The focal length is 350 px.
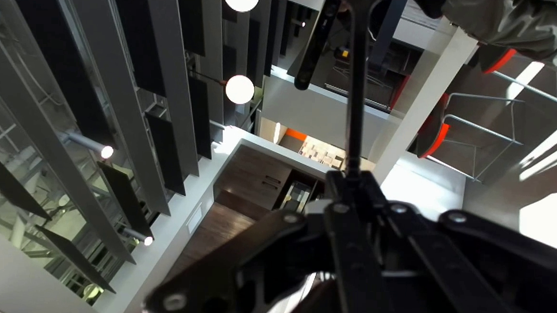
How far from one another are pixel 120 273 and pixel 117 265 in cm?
7.7

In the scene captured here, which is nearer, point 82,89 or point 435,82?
point 82,89

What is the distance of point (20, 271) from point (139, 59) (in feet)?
4.369

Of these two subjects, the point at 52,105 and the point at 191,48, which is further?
the point at 191,48

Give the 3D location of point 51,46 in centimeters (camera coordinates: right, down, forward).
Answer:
(-108.0, -52.5, 169.5)

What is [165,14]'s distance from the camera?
6.553 ft

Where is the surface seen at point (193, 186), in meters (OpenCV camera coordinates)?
(-0.905, 0.327, 3.780)

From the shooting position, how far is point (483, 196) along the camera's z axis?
2909 mm

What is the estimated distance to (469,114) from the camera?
10.837ft

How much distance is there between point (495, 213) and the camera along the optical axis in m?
2.586

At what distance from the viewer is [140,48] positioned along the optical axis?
2.176m

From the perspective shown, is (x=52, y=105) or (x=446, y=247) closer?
(x=446, y=247)

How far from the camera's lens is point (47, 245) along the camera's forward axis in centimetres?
252.6

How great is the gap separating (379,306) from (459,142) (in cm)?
370.0

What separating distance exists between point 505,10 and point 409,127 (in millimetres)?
1234

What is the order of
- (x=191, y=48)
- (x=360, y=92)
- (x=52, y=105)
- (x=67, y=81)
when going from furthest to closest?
(x=191, y=48)
(x=52, y=105)
(x=67, y=81)
(x=360, y=92)

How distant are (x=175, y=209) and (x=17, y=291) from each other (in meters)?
1.964

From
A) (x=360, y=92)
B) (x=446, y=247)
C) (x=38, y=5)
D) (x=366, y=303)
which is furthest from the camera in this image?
(x=38, y=5)

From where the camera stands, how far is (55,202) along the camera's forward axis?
8.787ft

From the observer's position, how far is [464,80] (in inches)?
126.89

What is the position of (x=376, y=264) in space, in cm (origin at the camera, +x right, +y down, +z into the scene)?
(2.5, 2.8, 8.9)

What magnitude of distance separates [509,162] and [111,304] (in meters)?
3.466

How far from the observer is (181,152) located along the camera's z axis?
3.091 metres
